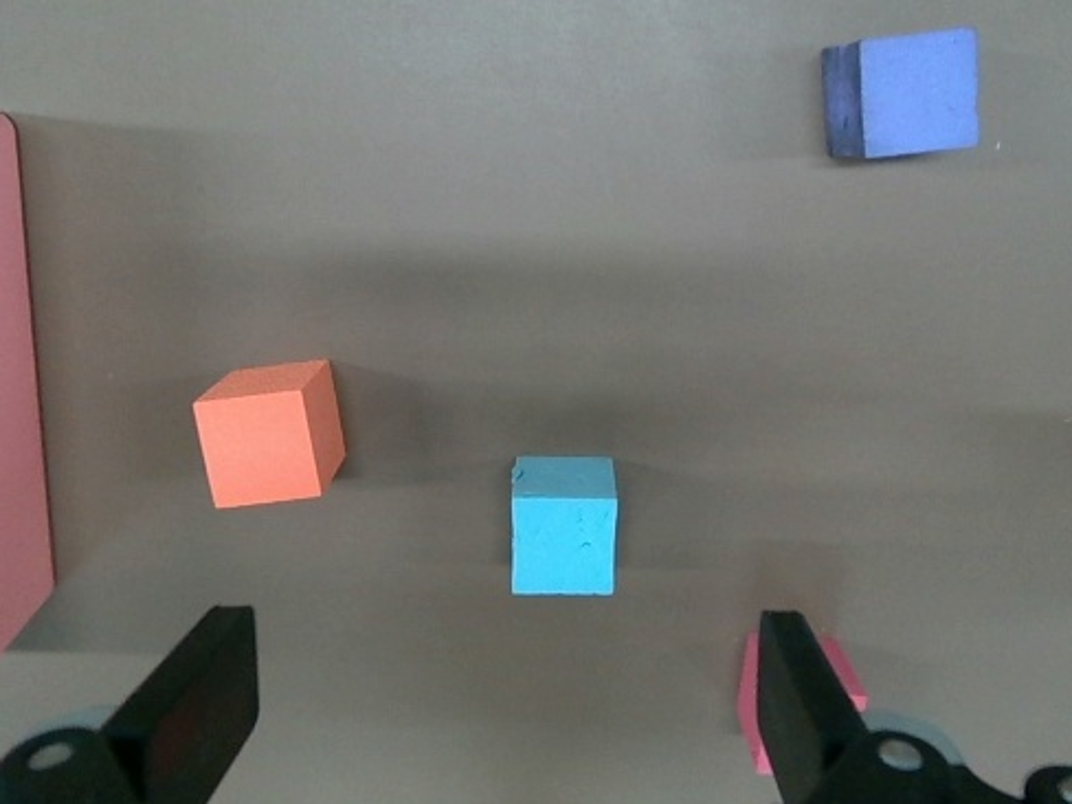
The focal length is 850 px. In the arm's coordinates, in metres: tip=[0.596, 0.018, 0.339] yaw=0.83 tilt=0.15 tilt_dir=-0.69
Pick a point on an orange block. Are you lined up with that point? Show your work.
Orange block: pixel (266, 420)
Where the gripper would land: (542, 274)
Offset right in the image ≈ -0.149 m
Offset up in the image ≈ -0.063 m
Image right, in the arm's axes = (cos(yaw), sin(yaw)) = (cos(0.83), sin(0.83)) = (0.675, 0.738)
Image up, in the arm's axes = (-sin(yaw), cos(yaw)) = (-0.738, 0.675)
Move = offset right × image right + offset up × image up = -0.149 × (0.675, 0.738) + (-0.063) × (-0.738, 0.675) = (-0.054, -0.152) m
New position = tip + move = (0.596, 0.018) + (-0.054, -0.152) = (0.542, -0.134) m
Length of the move = √((-0.054)² + (-0.152)²) = 0.161 m
Lined up (within 0.02 m)? 0.161 ≥ 0.02, so no
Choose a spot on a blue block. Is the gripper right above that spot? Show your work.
Blue block: pixel (901, 91)
Where the gripper would land: (542, 274)
Offset right in the image ≈ 0.184 m
Offset up in the image ≈ 0.100 m
Image right, in the arm's axes = (cos(yaw), sin(yaw)) = (cos(0.83), sin(0.83)) = (0.675, 0.738)
Image up, in the arm's axes = (-sin(yaw), cos(yaw)) = (-0.738, 0.675)
Move = offset right × image right + offset up × image up = 0.184 × (0.675, 0.738) + 0.100 × (-0.738, 0.675) = (0.050, 0.203) m
New position = tip + move = (0.596, 0.018) + (0.050, 0.203) = (0.646, 0.221) m
Length of the move = √(0.050² + 0.203²) = 0.209 m
Lined up (within 0.02 m)? 0.209 ≥ 0.02, so no
